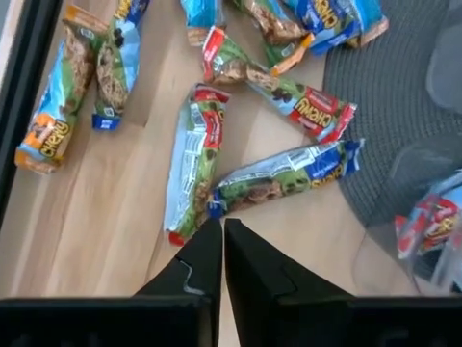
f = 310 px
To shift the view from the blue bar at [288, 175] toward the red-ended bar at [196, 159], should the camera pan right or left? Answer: left
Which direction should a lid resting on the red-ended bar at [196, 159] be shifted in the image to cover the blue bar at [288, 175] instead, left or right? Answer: right
